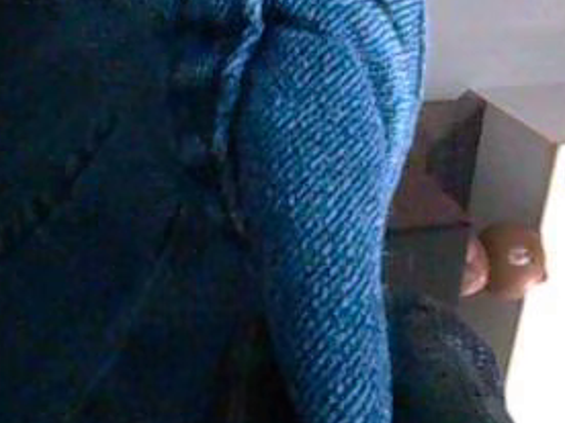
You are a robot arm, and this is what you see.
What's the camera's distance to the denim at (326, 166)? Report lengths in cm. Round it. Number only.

7

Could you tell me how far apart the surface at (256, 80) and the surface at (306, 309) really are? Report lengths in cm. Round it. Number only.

2

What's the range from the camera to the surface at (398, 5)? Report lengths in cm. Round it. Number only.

8

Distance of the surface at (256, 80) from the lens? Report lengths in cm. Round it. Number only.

7

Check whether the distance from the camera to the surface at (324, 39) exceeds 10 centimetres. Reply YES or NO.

NO.

